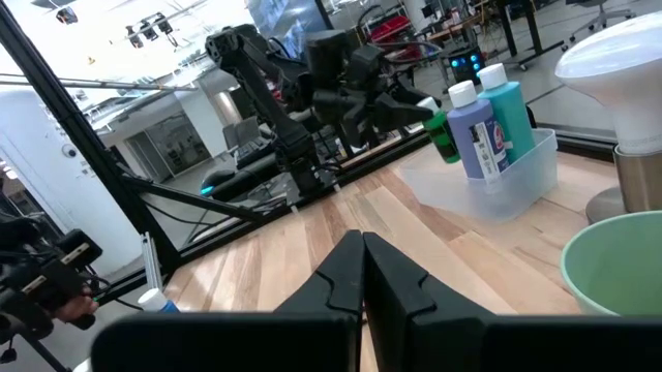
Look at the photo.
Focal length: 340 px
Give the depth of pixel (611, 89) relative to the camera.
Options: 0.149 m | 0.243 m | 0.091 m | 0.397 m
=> 0.243 m
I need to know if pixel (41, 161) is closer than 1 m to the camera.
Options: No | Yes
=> No
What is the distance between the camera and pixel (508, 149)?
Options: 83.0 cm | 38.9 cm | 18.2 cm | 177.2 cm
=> 38.9 cm
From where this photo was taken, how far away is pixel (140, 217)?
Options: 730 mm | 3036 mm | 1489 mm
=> 730 mm
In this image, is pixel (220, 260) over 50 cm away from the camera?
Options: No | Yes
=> Yes
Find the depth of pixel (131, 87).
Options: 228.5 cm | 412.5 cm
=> 412.5 cm
